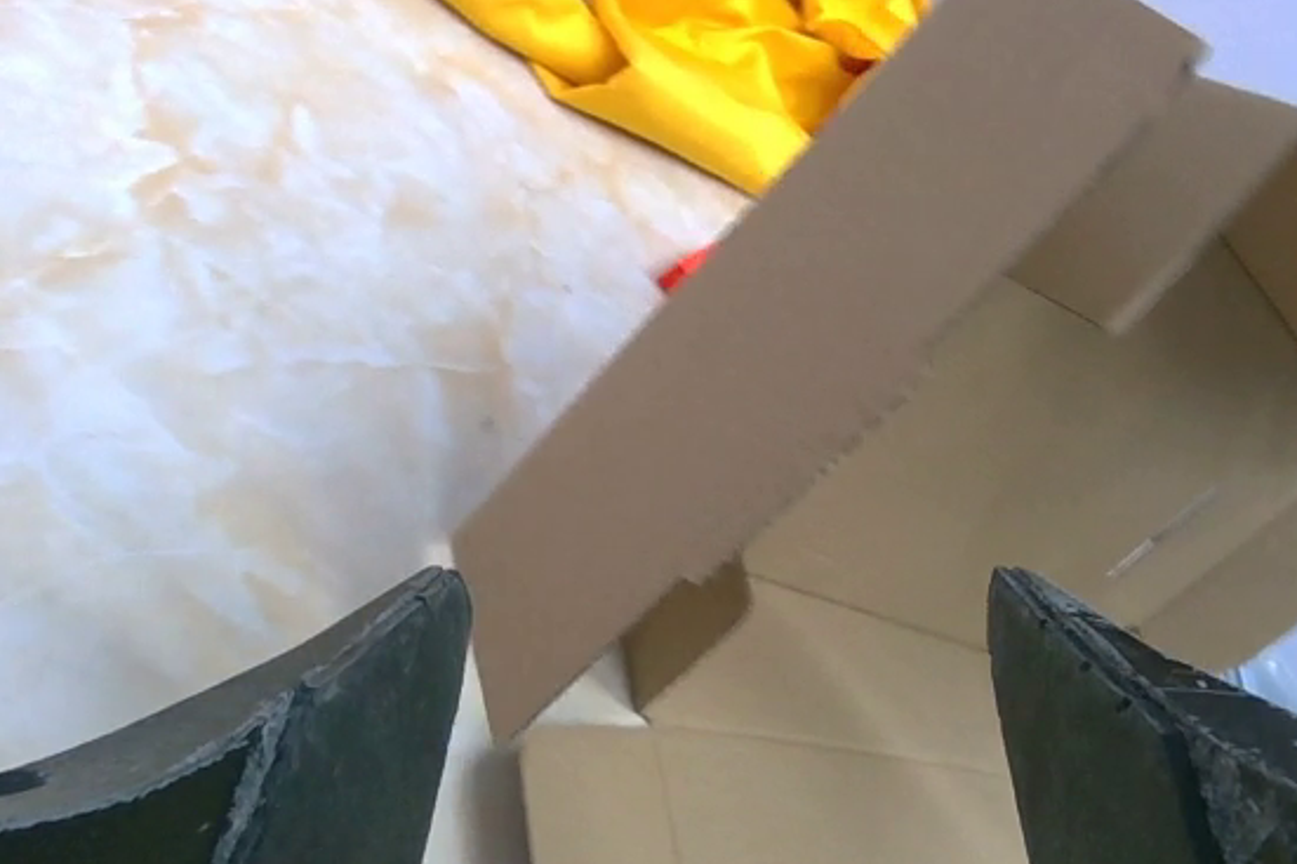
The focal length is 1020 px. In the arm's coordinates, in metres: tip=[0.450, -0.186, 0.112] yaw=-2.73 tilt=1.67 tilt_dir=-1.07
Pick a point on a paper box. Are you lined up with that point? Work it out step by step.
Paper box: at (980, 368)
Where the gripper would land if lowered straight down: (393, 834)
Offset right in the picture ≈ 0.113 m
Offset up in the picture ≈ 0.159 m
Picture right, in the arm's axes = (cos(yaw), sin(yaw)) = (cos(-2.73), sin(-2.73)) = (-0.916, -0.400)
Picture up, in the arm's axes = (-sin(yaw), cos(yaw)) = (0.400, -0.916)
Move = offset right × picture right + offset up × picture up = 0.113 × (-0.916, -0.400) + 0.159 × (0.400, -0.916) = (-0.040, -0.191) m
New position = tip + move = (0.450, -0.186) + (-0.040, -0.191) = (0.410, -0.377) m
Length of the move = √((-0.040)² + (-0.191)²) = 0.195 m
Lined up (within 0.02 m)? 0.195 ≥ 0.02, so no
